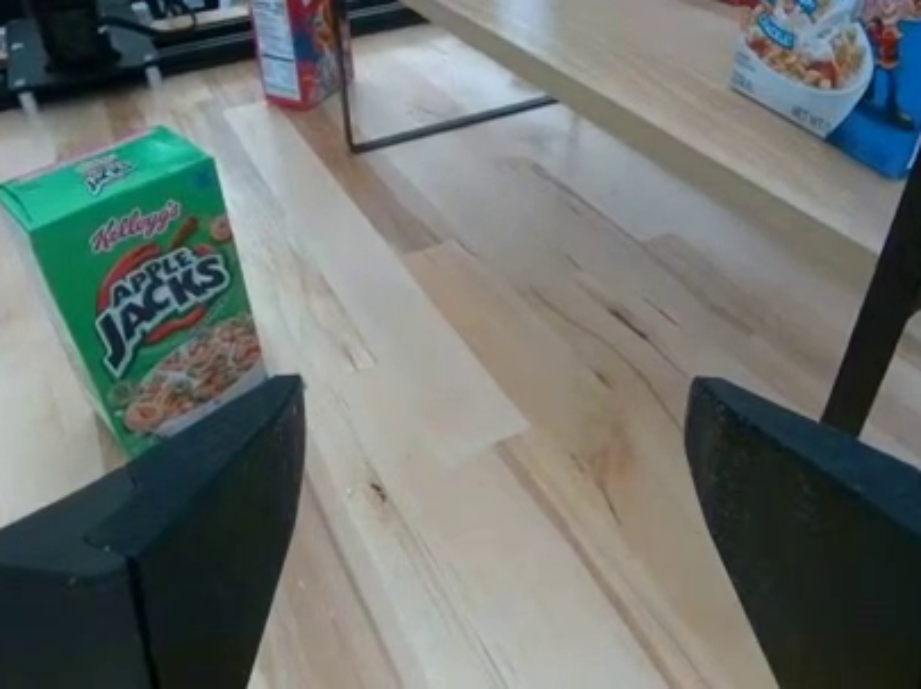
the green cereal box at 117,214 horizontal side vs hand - left
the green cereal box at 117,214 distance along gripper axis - 16.1 cm
